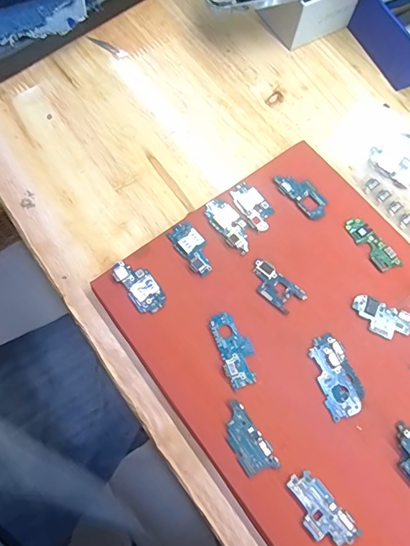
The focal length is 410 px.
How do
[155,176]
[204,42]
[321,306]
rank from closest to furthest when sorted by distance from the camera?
1. [321,306]
2. [155,176]
3. [204,42]

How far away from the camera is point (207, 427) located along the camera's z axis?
0.253 metres

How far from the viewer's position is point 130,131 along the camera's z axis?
0.315 m

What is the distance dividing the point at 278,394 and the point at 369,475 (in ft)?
0.214

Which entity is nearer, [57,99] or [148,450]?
[57,99]

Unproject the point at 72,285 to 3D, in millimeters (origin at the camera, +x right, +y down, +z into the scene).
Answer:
(-89, 8, 277)

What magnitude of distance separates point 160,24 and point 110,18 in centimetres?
4.4

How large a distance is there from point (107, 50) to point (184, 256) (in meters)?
0.201

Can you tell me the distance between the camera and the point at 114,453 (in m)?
0.398

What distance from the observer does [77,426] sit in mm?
381

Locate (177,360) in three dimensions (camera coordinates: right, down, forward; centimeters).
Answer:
(-1.7, 5.4, 26.0)

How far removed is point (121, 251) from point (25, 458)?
0.735ft

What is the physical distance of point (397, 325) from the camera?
0.276 m

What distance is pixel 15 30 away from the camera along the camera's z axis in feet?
0.997

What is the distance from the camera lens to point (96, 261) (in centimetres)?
28.4

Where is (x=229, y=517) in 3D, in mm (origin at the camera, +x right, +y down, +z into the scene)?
(13, 138, 247)

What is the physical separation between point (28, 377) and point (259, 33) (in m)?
0.372

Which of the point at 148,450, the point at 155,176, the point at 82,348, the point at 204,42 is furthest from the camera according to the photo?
the point at 148,450

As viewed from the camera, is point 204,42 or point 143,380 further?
point 204,42

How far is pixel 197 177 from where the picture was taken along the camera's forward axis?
0.310 metres

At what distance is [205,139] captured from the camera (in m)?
0.319

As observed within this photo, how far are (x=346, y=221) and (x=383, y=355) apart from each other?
0.304 feet
